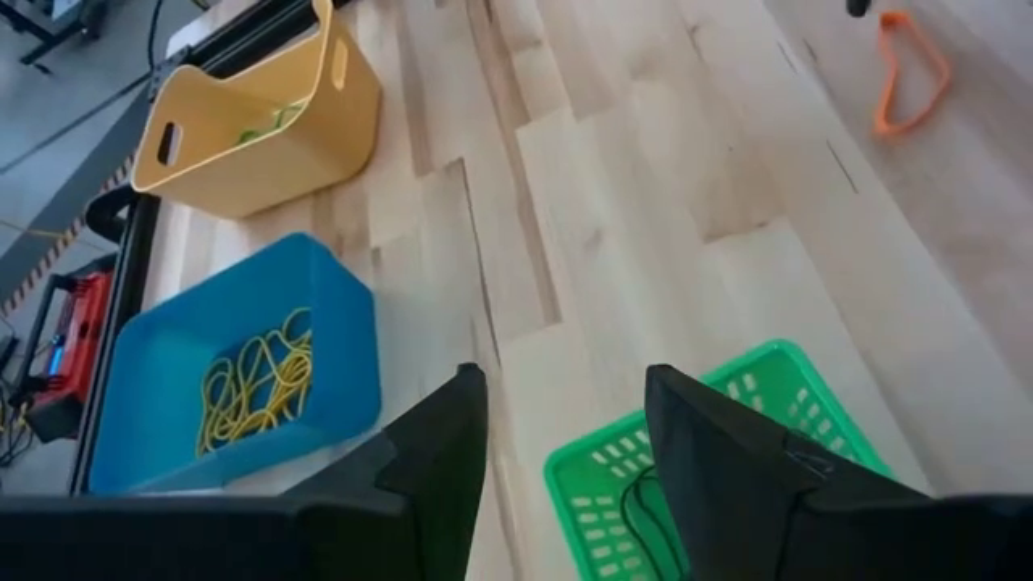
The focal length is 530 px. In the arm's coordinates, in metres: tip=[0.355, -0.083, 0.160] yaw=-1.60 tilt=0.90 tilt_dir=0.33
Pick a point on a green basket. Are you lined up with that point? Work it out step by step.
Green basket: at (769, 378)
Where the gripper would land if lowered vertically: (687, 483)
Gap right in the picture ≈ 0.043 m
Gap up in the picture ≈ 0.032 m
Picture right, in the arm's axes = (cos(yaw), sin(yaw)) = (cos(-1.60), sin(-1.60)) = (-0.029, -1.000)
Picture up, in the arm's axes = (-sin(yaw), cos(yaw)) = (1.000, -0.029)
Move = gap right × picture right + gap up × picture up = 0.043 × (-0.029, -1.000) + 0.032 × (1.000, -0.029) = (0.031, -0.044) m
Target = tip + move = (0.355, -0.083) + (0.031, -0.044) = (0.386, -0.127) m
Length of the move = √(0.031² + (-0.044)²) = 0.054 m
Lined up (within 0.02 m)? 0.054 ≥ 0.02, so no
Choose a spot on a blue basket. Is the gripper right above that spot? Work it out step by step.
Blue basket: at (292, 276)
Where the gripper would land if lowered vertically: (687, 483)
Gap right in the picture ≈ -0.242 m
Gap up in the picture ≈ 0.146 m
Picture right, in the arm's axes = (cos(yaw), sin(yaw)) = (cos(-1.60), sin(-1.60)) = (-0.029, -1.000)
Picture up, in the arm's axes = (-sin(yaw), cos(yaw)) = (1.000, -0.029)
Move = gap right × picture right + gap up × picture up = -0.242 × (-0.029, -1.000) + 0.146 × (1.000, -0.029) = (0.153, 0.238) m
Target = tip + move = (0.355, -0.083) + (0.153, 0.238) = (0.508, 0.155) m
Length of the move = √(0.153² + 0.238²) = 0.283 m
Lined up (within 0.02 m)? 0.283 ≥ 0.02, so no
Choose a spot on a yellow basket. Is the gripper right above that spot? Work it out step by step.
Yellow basket: at (228, 175)
Where the gripper would land if lowered vertically: (687, 483)
Gap right in the picture ≈ -0.301 m
Gap up in the picture ≈ 0.234 m
Picture right, in the arm's axes = (cos(yaw), sin(yaw)) = (cos(-1.60), sin(-1.60)) = (-0.029, -1.000)
Picture up, in the arm's axes = (-sin(yaw), cos(yaw)) = (1.000, -0.029)
Move = gap right × picture right + gap up × picture up = -0.301 × (-0.029, -1.000) + 0.234 × (1.000, -0.029) = (0.243, 0.294) m
Target = tip + move = (0.355, -0.083) + (0.243, 0.294) = (0.598, 0.211) m
Length of the move = √(0.243² + 0.294²) = 0.381 m
Lined up (within 0.02 m)? 0.381 ≥ 0.02, so no
